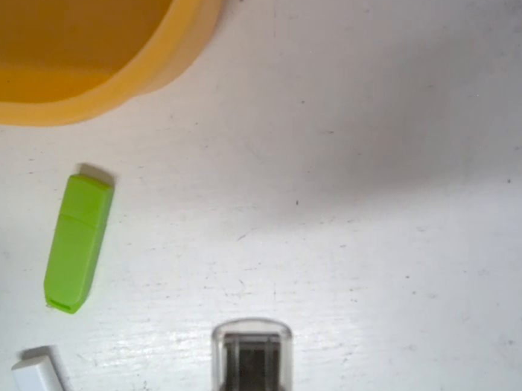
Query: Hey, how wide's the green flash drive in centimeters?
Result: 2.0
Query: what length is the green flash drive
Measure in centimeters.
Result: 5.7
Query: Need depth of the green flash drive from the camera. Measure in centimeters.
Result: 17.0
